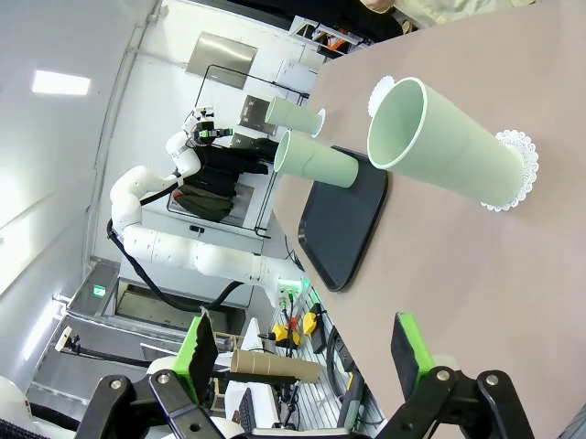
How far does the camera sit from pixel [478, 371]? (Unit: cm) 28.9 cm
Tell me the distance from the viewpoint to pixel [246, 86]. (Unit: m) 3.993 m
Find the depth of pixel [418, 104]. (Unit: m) 0.294 m
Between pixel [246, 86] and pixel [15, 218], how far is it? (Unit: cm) 313.0 cm
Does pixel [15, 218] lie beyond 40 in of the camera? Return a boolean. True
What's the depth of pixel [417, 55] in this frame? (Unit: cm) 53.2 cm
